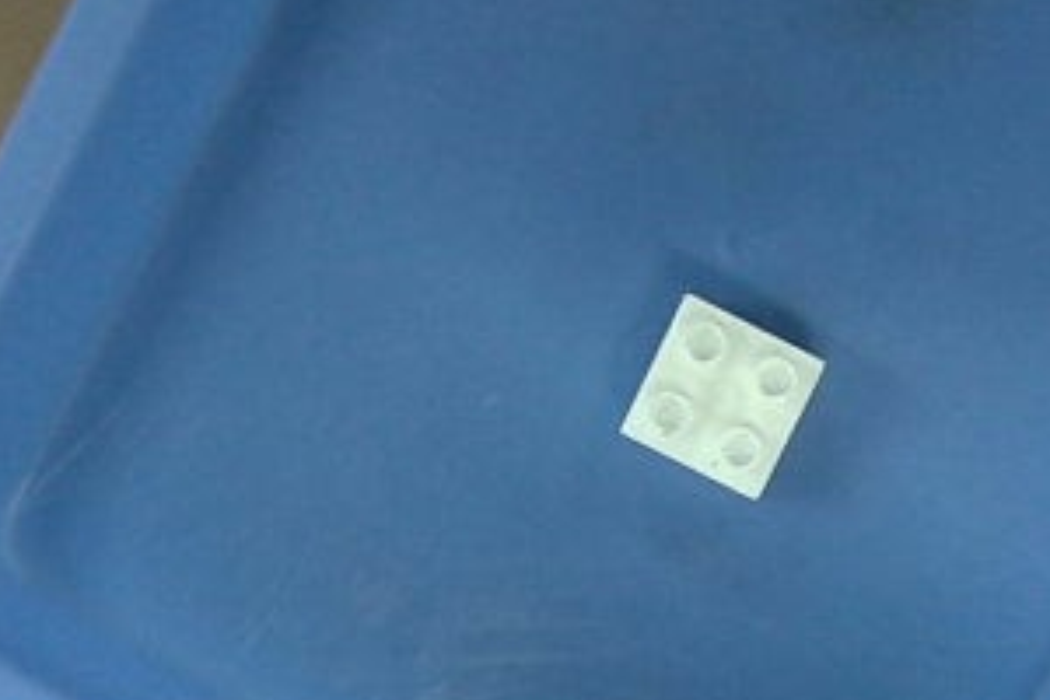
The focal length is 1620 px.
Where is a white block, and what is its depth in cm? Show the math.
Pixel: (729, 390)
Edge pixels: (651, 361), (792, 431)
Span in the image = √((792 − 651)² + (431 − 361)²) = 157 px
Actual span ≈ 3.2 cm
Distance from the camera = focal length × actual span / span in the image = 1620 × 3.2 / 157 = 33.0 cm
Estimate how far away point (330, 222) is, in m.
0.35
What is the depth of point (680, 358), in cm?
33.4
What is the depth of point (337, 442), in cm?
35.8
